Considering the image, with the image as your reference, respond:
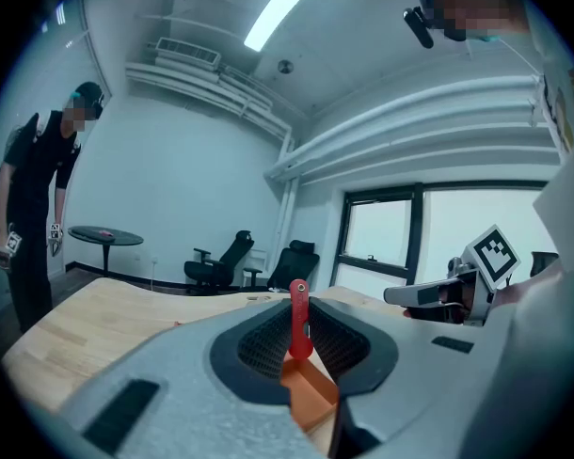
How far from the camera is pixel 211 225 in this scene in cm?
185.3

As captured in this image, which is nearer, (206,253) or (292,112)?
(206,253)

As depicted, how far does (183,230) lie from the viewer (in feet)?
5.432

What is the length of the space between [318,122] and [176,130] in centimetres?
221.1

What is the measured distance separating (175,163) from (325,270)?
237.7 centimetres

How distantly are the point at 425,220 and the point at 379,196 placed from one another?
57.1 cm

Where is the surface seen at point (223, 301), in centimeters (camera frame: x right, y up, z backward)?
(-25.1, -28.3, -50.3)

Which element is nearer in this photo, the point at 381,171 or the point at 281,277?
the point at 381,171

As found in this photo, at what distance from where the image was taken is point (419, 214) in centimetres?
100.0

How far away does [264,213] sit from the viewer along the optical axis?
7.565ft

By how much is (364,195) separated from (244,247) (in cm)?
165.3

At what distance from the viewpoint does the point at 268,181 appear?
91.83 inches

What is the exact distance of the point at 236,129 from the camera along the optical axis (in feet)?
6.409

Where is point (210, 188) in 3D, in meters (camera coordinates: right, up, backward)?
(-1.071, 0.568, -1.819)

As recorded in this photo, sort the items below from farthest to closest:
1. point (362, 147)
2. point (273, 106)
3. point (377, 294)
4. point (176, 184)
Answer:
point (273, 106) → point (176, 184) → point (377, 294) → point (362, 147)

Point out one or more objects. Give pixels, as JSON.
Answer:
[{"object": "utility knife", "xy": [297, 313]}]

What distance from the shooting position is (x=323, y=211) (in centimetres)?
176.1

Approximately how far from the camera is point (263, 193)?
2.289 metres
